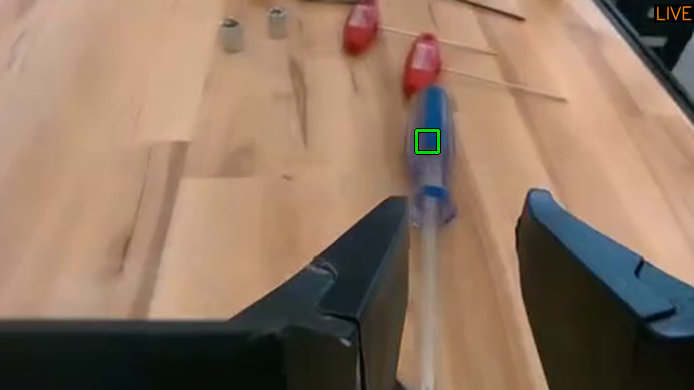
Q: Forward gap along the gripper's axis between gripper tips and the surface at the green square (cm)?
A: about 18.4 centimeters
